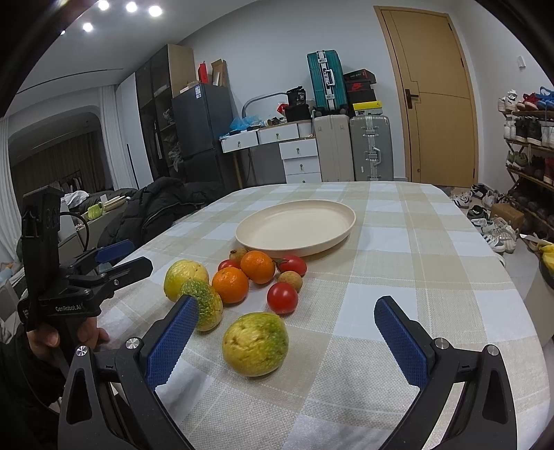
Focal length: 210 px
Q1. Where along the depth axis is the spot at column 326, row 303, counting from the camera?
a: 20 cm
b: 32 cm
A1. a

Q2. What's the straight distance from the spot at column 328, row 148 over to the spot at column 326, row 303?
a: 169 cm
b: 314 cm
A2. a

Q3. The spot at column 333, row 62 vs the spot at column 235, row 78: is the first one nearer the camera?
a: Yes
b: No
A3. a

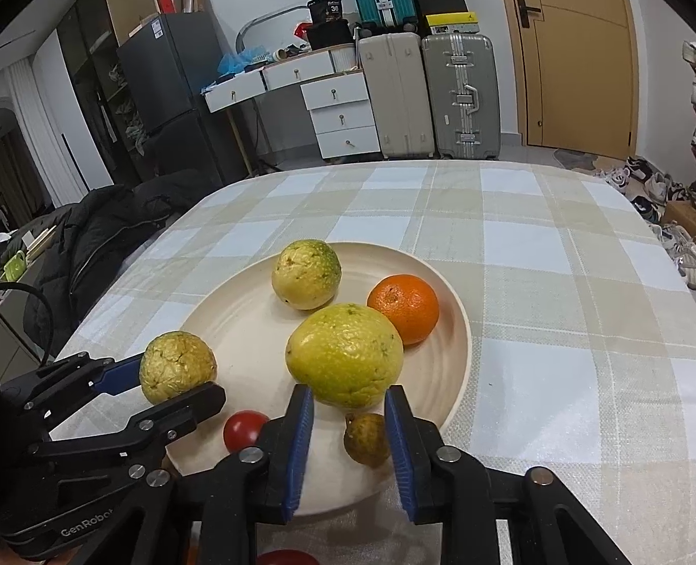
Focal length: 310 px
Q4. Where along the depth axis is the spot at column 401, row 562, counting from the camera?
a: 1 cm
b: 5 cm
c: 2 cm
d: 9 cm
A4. d

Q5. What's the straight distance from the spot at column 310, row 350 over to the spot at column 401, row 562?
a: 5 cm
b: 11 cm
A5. b

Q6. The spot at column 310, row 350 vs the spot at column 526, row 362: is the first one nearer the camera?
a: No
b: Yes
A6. b

